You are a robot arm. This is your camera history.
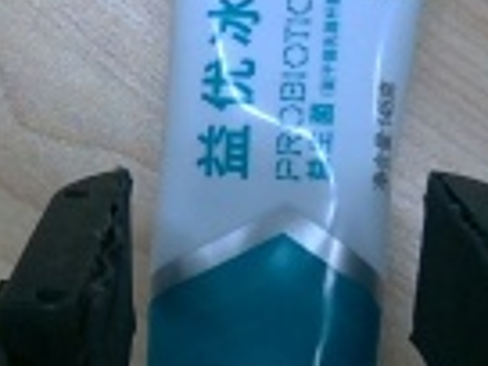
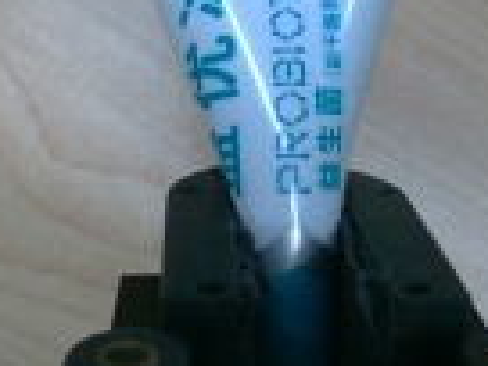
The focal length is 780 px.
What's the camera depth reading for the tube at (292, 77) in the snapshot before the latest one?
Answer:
116 millimeters
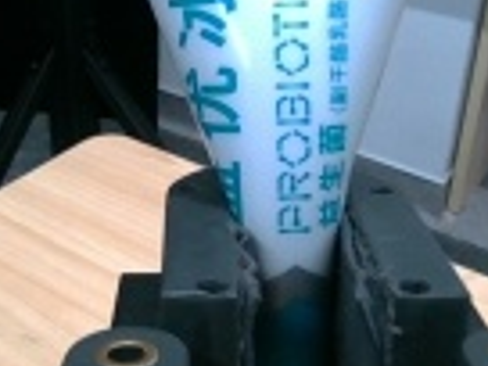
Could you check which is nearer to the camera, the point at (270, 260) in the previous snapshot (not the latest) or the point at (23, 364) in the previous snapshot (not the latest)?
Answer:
the point at (270, 260) in the previous snapshot (not the latest)
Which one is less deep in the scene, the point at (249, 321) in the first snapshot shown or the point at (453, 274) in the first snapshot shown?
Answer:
the point at (453, 274) in the first snapshot shown
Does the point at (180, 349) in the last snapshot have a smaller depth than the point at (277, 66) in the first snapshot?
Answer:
yes
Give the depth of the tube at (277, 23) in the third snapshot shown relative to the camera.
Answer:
78 millimeters
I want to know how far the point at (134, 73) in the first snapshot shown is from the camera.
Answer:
133 millimeters
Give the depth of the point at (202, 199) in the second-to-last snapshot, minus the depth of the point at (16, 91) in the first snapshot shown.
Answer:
-40 millimeters
